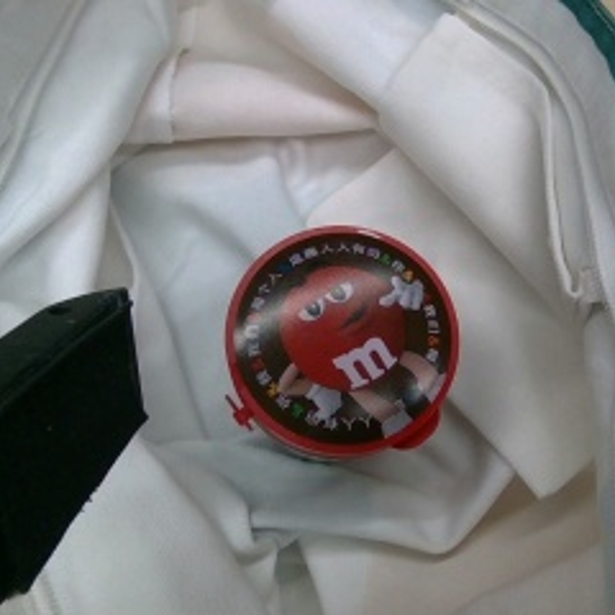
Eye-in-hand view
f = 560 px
To grasp the round red tin, the gripper must open about 6.3 cm.
The round red tin is at a depth of 15.1 cm.
The bag sits 23.2 cm from the camera.
